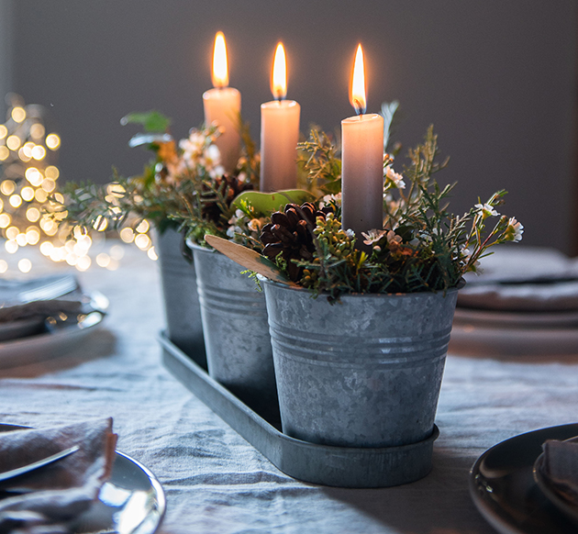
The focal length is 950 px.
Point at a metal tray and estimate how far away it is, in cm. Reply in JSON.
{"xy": [302, 450], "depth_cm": 57.7}
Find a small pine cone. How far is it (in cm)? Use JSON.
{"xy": [291, 236], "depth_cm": 57.3}
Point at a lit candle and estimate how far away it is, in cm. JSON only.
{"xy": [361, 162], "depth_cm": 57.9}
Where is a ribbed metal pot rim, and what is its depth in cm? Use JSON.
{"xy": [359, 294], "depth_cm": 54.5}
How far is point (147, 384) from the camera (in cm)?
75.7
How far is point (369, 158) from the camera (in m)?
0.58
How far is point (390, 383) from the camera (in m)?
0.56
